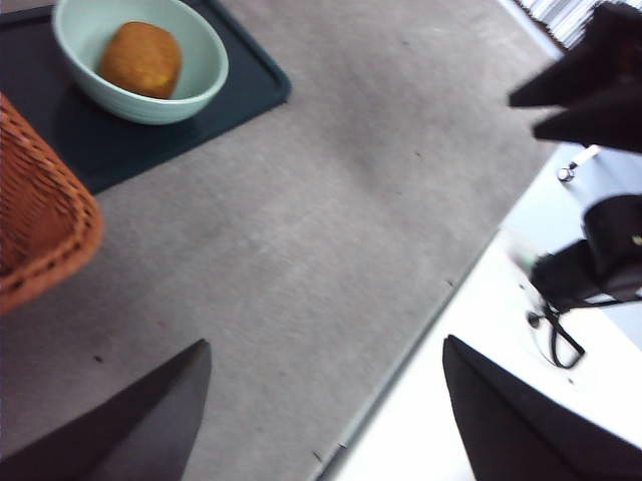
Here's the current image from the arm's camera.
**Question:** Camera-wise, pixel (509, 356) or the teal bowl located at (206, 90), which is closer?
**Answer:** the teal bowl located at (206, 90)

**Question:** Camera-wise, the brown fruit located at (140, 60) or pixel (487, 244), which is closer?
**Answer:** the brown fruit located at (140, 60)

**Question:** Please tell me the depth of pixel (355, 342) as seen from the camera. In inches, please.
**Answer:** 14.8 in

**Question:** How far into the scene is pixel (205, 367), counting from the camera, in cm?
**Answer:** 11.7 cm

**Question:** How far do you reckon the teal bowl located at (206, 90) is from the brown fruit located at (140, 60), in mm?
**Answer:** 51 mm

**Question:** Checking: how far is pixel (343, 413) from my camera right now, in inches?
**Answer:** 13.5 in

